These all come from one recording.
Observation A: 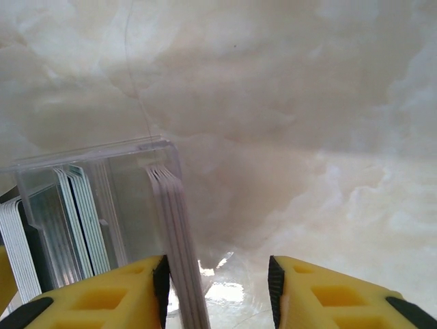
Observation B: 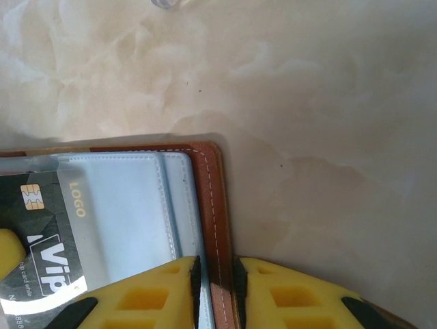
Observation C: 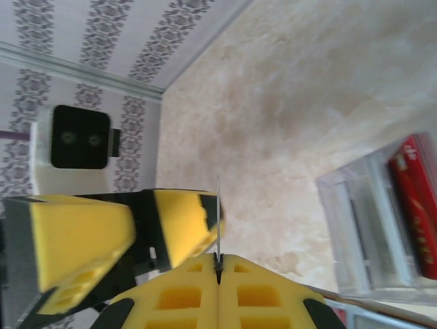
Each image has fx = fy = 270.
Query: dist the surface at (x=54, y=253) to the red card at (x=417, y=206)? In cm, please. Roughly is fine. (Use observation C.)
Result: around 20 cm
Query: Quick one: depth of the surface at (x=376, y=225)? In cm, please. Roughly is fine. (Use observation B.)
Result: around 7 cm
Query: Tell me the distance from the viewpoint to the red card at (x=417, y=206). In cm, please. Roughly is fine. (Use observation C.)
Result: around 17 cm
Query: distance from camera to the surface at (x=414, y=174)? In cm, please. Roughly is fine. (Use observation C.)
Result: around 17 cm
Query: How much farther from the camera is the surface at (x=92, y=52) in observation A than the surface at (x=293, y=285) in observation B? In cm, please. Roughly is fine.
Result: 7 cm
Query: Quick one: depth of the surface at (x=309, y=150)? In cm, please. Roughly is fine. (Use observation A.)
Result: around 14 cm
